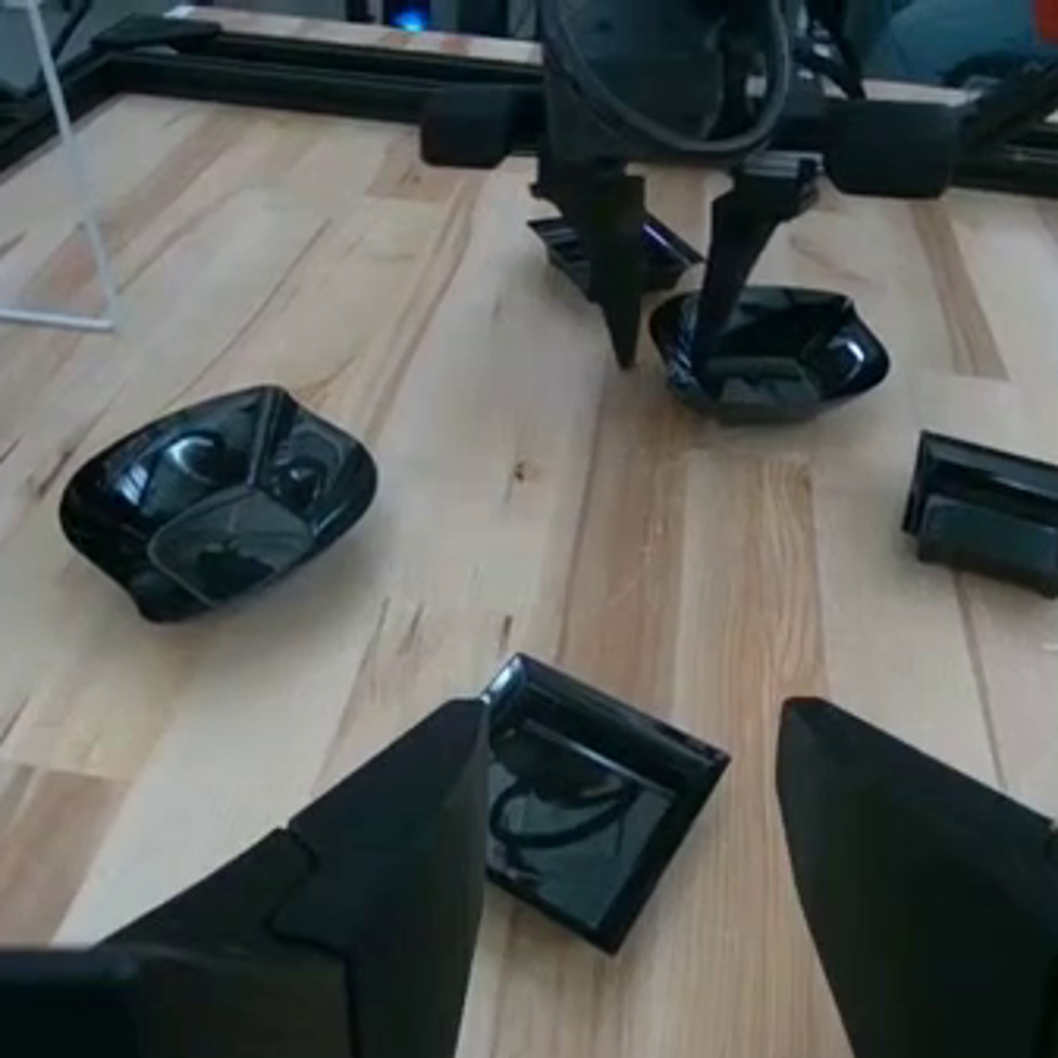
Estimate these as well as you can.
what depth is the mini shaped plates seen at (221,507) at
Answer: Approximately 297 millimeters.
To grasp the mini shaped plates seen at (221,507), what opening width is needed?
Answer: Approximately 82 millimeters.
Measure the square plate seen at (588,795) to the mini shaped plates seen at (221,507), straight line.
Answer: Approximately 137 millimeters.
